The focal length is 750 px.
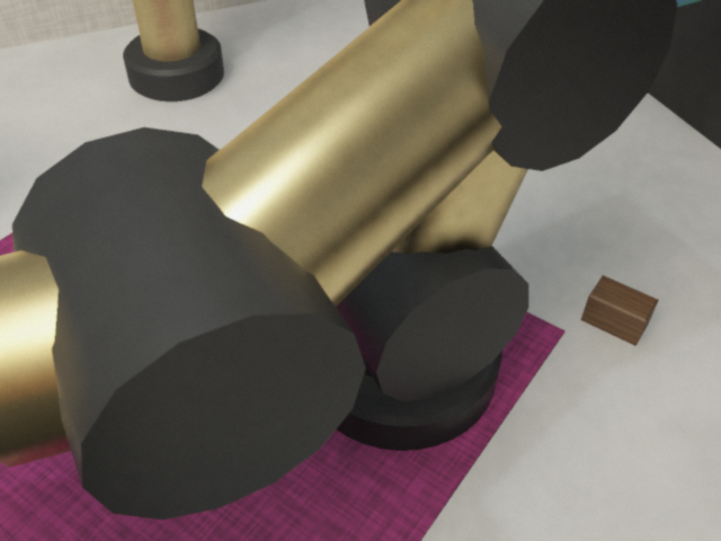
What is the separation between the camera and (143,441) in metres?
0.23

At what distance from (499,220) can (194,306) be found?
0.694 feet

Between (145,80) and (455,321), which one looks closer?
(455,321)

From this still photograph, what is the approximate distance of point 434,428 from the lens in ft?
1.46

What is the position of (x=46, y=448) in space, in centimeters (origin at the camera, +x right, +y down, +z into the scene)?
(-11.0, 6.2, 26.4)

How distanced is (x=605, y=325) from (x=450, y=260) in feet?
0.66

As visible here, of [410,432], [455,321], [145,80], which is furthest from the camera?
[145,80]

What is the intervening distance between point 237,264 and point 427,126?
0.10m

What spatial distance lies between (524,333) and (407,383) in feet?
0.48

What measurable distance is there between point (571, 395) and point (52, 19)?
665 mm

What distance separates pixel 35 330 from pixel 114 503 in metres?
0.06

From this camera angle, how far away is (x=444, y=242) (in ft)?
1.26

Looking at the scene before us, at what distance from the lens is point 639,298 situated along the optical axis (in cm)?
52.1

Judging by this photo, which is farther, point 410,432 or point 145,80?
point 145,80

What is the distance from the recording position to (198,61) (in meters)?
0.73

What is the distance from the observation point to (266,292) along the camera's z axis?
0.763 ft

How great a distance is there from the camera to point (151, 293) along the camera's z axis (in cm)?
22.7

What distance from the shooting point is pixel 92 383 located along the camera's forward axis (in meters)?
0.22

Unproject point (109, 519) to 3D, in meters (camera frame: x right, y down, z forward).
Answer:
(-0.143, 0.142, 0.431)

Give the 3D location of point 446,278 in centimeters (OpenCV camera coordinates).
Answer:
(4.3, 0.4, 37.4)

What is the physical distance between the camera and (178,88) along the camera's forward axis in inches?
28.54

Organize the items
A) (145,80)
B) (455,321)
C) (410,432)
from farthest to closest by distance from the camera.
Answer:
(145,80)
(410,432)
(455,321)
